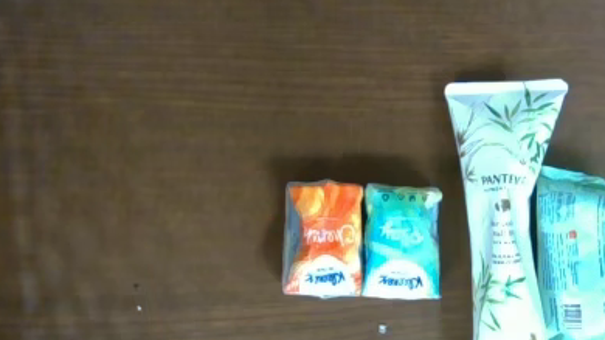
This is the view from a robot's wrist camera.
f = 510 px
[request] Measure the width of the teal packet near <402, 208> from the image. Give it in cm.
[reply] roughly 4.8cm
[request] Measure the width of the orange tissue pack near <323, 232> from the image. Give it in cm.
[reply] roughly 5.0cm
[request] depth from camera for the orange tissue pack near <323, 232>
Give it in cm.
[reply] roughly 32.7cm
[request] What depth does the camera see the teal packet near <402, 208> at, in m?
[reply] roughly 0.325m
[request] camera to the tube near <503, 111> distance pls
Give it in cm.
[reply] roughly 32.2cm
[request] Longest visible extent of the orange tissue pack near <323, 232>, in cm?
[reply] roughly 7.5cm
